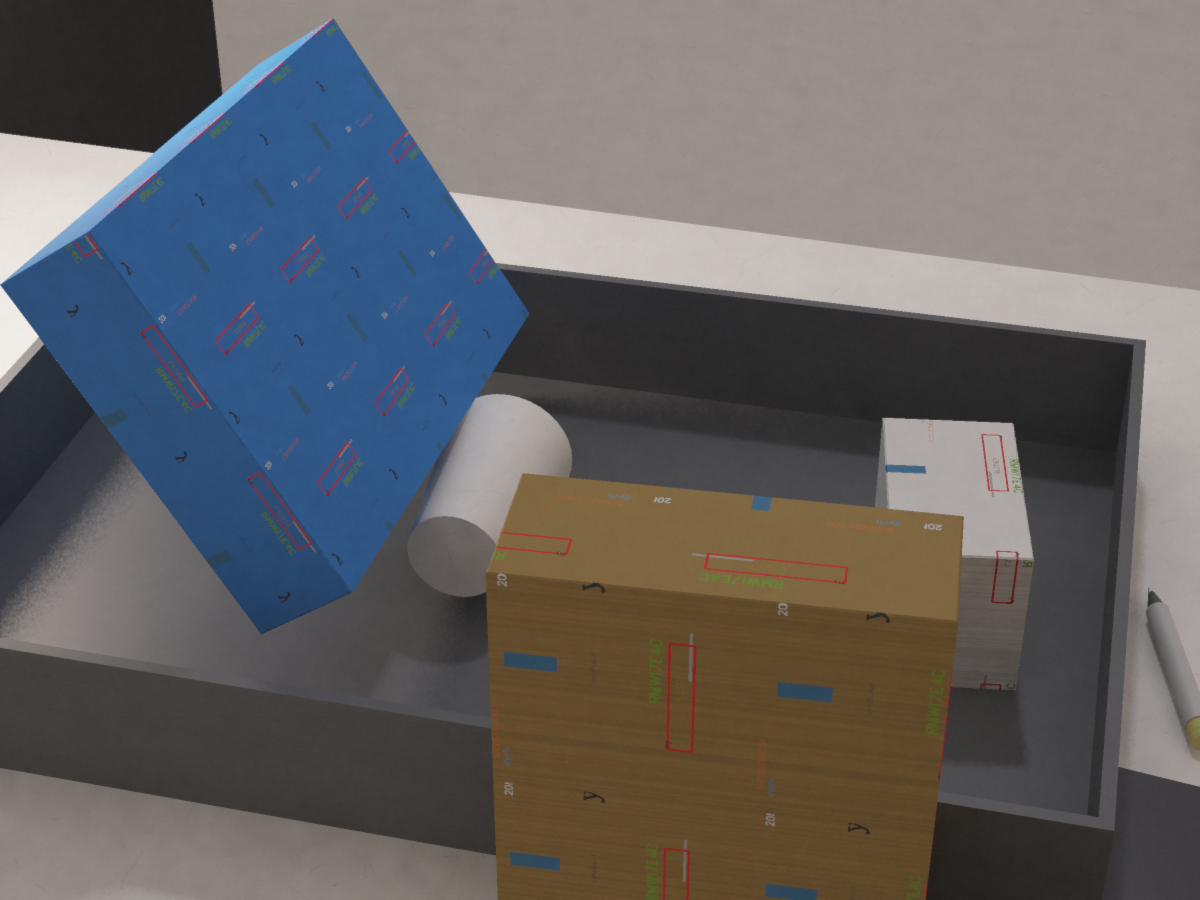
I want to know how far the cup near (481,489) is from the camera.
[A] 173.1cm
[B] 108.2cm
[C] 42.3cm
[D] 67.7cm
B
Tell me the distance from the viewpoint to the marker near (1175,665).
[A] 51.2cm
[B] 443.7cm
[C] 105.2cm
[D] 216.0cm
C
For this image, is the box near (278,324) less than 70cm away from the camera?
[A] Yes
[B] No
B
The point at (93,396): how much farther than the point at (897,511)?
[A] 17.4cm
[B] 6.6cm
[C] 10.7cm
A
